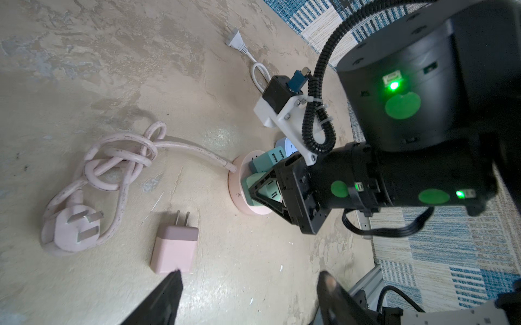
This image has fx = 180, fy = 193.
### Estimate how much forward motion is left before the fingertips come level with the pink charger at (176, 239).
The pink charger at (176, 239) is 82 millimetres ahead.

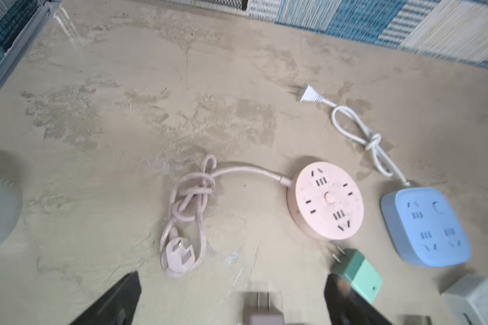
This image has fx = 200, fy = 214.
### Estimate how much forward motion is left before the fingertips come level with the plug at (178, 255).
The plug at (178, 255) is 83 millimetres ahead.

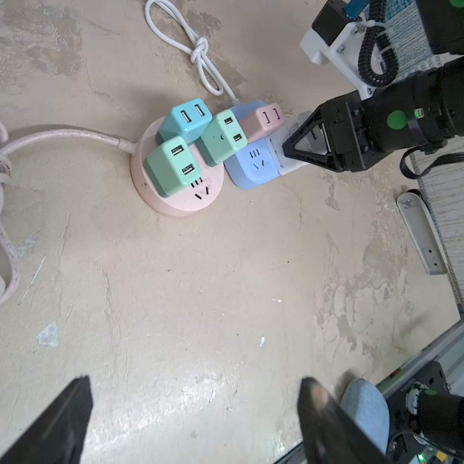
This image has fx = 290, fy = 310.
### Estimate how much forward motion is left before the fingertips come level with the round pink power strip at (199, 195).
The round pink power strip at (199, 195) is 214 millimetres ahead.

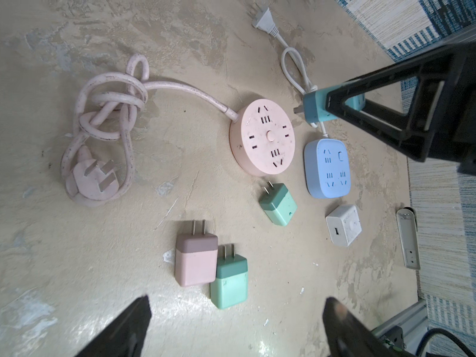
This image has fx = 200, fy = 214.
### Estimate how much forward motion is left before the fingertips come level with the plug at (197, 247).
The plug at (197, 247) is 93 millimetres ahead.

